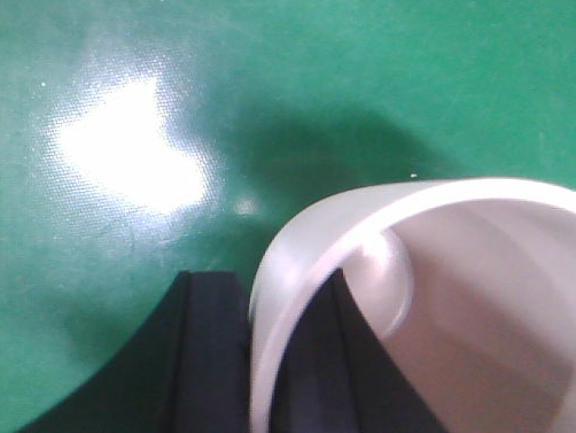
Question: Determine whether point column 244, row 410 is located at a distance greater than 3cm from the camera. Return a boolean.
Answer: true

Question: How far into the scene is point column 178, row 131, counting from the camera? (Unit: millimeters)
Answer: 188

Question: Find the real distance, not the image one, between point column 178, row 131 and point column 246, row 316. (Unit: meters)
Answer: 0.103

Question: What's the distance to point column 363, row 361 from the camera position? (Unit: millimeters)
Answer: 86

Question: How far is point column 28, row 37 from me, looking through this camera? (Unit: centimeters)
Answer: 18.1

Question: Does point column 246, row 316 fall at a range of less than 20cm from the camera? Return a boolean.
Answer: true

